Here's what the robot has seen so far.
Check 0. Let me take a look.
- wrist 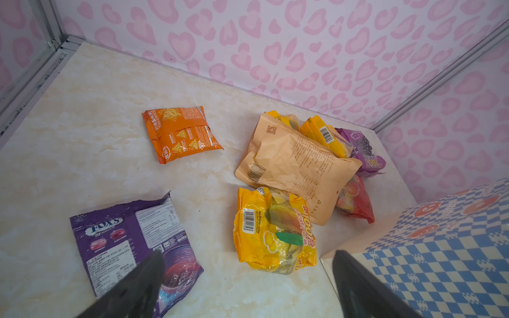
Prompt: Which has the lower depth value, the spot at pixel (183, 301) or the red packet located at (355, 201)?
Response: the spot at pixel (183, 301)

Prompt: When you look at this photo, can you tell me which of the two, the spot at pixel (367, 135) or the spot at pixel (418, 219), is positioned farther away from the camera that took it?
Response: the spot at pixel (367, 135)

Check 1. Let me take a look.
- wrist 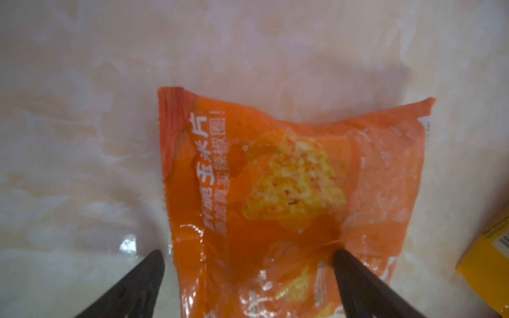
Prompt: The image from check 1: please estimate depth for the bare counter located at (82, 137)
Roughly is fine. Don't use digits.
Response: eight centimetres

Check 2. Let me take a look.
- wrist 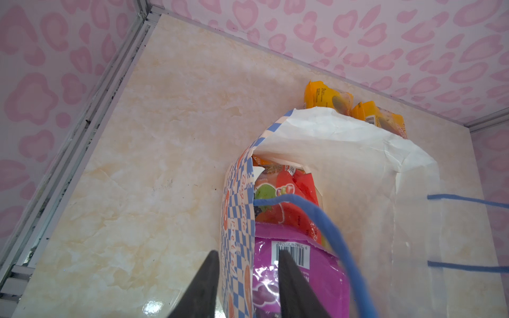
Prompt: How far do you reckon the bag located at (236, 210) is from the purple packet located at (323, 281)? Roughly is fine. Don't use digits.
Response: twelve centimetres

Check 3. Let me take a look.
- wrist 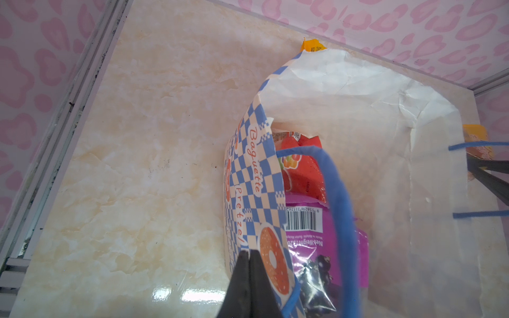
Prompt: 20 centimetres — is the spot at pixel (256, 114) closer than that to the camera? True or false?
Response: true

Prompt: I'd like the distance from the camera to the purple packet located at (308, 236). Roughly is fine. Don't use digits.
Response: nineteen centimetres

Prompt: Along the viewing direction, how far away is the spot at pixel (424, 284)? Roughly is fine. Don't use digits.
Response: seventeen centimetres

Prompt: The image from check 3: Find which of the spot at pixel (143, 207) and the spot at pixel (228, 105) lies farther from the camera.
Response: the spot at pixel (228, 105)

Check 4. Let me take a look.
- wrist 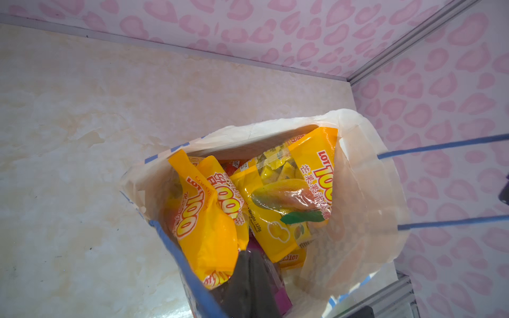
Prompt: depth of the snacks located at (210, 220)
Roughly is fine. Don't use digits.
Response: eighteen centimetres

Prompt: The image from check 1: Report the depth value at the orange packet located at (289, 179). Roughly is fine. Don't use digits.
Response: seven centimetres

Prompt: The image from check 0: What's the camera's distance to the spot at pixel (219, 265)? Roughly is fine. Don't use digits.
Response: thirty-one centimetres

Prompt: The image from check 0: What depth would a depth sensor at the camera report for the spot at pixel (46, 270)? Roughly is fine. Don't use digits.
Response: twenty-three centimetres

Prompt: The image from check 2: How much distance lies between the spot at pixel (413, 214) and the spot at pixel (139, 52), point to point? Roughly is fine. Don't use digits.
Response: sixty-three centimetres

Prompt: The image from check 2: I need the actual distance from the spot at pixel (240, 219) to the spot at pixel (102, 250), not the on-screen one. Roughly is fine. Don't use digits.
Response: thirty-two centimetres

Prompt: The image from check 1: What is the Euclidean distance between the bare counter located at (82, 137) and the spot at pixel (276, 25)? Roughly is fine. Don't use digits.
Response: ten centimetres

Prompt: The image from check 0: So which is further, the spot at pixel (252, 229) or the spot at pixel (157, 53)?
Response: the spot at pixel (157, 53)

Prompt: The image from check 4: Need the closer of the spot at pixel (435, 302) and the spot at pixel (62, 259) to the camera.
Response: the spot at pixel (62, 259)

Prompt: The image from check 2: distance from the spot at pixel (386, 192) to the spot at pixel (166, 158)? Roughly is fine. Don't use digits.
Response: forty-one centimetres

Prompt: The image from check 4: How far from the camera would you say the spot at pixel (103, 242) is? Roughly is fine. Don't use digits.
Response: thirty-three centimetres

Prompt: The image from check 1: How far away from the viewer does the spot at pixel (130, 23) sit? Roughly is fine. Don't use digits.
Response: seven centimetres

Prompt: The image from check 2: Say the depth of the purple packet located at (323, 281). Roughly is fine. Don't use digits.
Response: twenty centimetres

